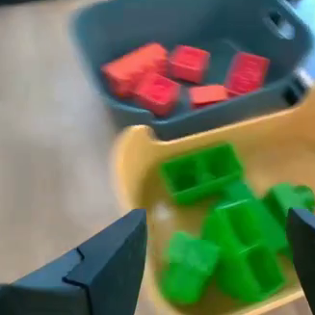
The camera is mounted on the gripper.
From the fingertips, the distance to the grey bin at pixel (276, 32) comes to two hundred seventy-nine millimetres.
